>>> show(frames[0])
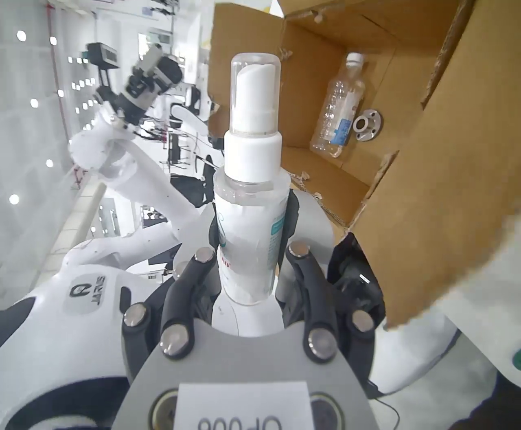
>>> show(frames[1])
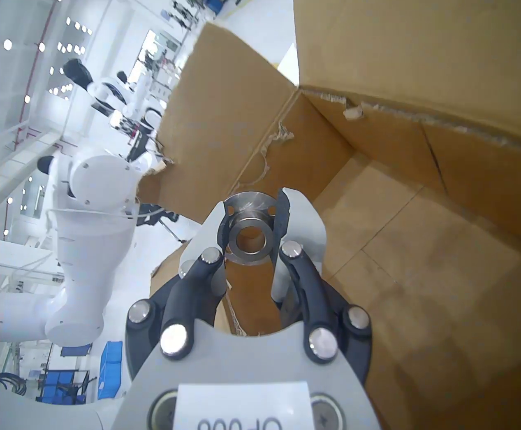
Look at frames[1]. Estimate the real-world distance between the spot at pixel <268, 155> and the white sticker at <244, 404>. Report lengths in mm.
247
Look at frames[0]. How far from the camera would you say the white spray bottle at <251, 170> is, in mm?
90
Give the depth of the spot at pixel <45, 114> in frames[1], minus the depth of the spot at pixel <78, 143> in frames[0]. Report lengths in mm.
3537
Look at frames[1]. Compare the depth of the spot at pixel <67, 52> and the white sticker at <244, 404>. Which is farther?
spot at pixel <67, 52>
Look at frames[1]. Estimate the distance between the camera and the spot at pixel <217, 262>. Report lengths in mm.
86
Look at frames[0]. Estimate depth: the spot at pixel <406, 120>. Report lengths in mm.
288
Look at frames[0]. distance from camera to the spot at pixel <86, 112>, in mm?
5331
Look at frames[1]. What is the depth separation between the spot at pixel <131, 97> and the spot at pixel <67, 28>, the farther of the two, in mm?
1873
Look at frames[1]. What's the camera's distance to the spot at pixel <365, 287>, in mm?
258
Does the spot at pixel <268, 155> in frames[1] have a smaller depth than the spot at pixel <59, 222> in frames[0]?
yes
